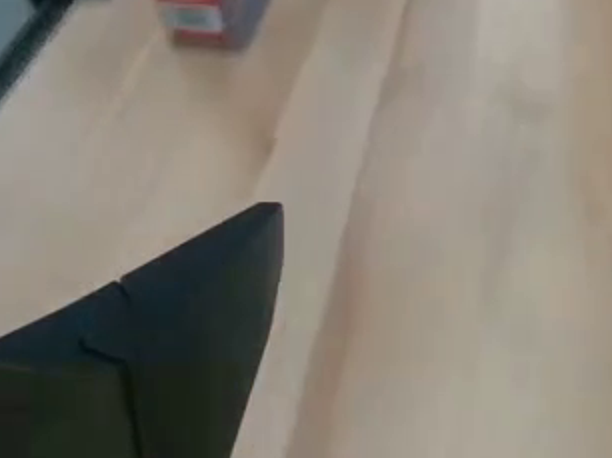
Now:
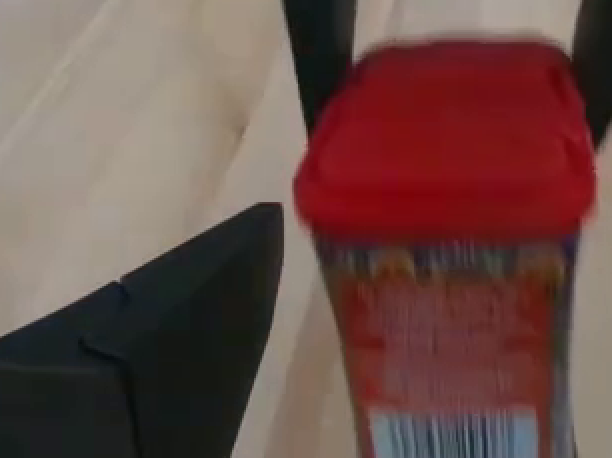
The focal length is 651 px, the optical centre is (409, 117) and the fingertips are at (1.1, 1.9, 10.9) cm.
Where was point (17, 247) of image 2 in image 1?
[84, 259]
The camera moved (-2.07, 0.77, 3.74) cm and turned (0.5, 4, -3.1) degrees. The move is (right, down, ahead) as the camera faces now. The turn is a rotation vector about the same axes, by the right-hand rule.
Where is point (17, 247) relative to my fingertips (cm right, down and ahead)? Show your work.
Match in image 1: (84, 259)
Lens distortion: small
Without the rotation = (84, 259) rotated by (-0.5, -4, 3.1) degrees = (17, 251)
Parallax in y = 251 - 247 = 4 px, too small to triangulate
Estimated depth ≈ 23.3 cm
Right of the camera ≈ -14.2 cm
Down from the camera ≈ 4.7 cm
From the fingertips = (right, down, depth) - fingertips = (-14.2, 4.7, 23.3) - (1.1, 1.9, 10.9) = (-15.3, 2.8, 12.4) cm
Is that point where the fingertips would close? no
